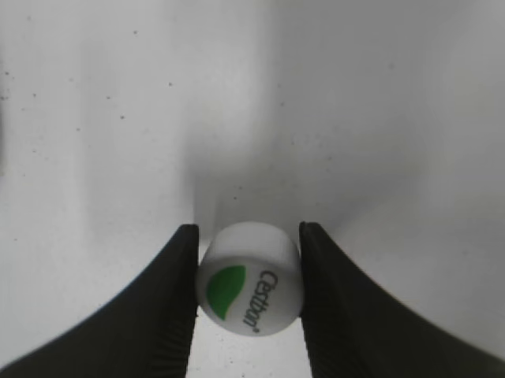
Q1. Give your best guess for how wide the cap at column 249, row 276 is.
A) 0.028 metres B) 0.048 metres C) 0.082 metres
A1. A)

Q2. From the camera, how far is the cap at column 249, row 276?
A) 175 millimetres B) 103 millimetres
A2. B)

